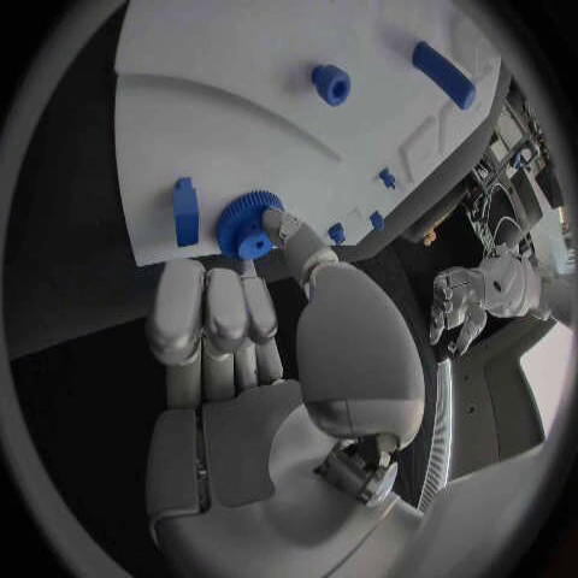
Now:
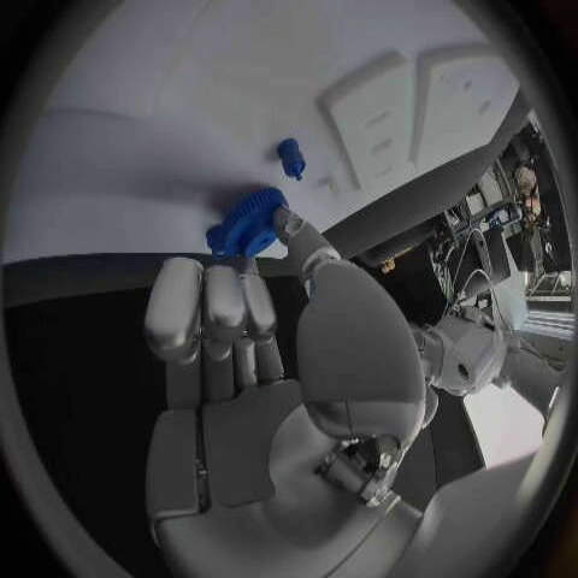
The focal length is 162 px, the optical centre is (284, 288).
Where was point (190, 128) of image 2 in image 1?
[352, 170]
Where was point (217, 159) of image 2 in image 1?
[354, 184]
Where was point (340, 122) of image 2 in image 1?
[407, 157]
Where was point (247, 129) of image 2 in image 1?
[371, 169]
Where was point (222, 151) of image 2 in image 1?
[358, 180]
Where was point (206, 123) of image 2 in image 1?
[358, 168]
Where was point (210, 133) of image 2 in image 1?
[358, 172]
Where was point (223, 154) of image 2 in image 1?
[358, 181]
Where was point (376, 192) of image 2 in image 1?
[419, 180]
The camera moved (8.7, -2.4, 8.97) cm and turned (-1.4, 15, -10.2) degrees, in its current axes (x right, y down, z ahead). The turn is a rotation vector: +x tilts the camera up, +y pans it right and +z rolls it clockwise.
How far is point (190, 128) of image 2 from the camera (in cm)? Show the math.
Match in image 1: (352, 170)
Lens distortion: too large to triangulate
Depth ≈ 5.4 cm
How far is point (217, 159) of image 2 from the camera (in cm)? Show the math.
Match in image 1: (354, 184)
Lens distortion: too large to triangulate
Depth ≈ 7.7 cm
